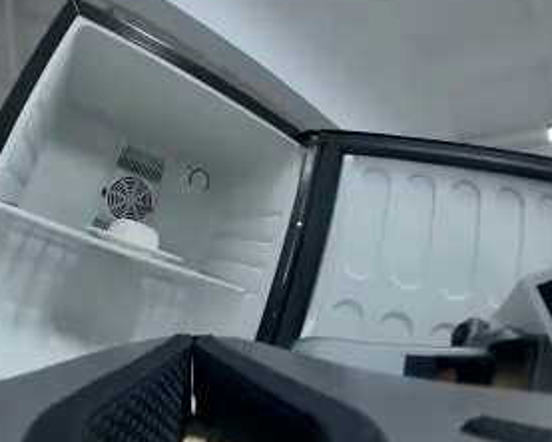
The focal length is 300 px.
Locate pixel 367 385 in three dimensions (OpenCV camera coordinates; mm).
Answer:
(27, 45, 82)

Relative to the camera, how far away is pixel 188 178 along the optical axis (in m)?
0.57

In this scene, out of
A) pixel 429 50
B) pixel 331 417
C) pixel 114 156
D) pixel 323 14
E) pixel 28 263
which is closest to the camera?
pixel 331 417

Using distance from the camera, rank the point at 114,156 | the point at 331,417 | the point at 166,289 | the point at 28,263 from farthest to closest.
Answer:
the point at 166,289
the point at 114,156
the point at 28,263
the point at 331,417

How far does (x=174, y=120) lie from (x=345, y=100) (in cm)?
197.6

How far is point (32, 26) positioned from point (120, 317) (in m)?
3.36

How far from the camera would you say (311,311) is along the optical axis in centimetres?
38.5

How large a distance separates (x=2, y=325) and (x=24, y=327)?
38 millimetres

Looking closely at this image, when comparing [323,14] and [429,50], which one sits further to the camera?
[429,50]

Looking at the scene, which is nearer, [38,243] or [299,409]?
[299,409]

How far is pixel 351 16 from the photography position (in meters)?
2.26

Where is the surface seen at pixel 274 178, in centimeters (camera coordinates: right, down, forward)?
(-0.2, -7.0, 49.9)

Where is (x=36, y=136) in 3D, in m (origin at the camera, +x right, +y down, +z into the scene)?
(-0.300, -0.108, 0.294)

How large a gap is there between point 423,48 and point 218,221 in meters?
3.46

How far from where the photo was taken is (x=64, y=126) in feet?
1.33

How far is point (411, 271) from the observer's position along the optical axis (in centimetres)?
38.5

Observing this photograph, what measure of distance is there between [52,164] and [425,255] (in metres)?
0.57

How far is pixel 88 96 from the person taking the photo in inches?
15.58

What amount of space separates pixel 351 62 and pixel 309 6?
538mm

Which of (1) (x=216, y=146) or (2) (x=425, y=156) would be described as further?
(1) (x=216, y=146)

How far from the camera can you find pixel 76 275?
43.0 cm

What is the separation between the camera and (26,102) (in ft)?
0.72

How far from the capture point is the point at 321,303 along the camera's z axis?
393 mm
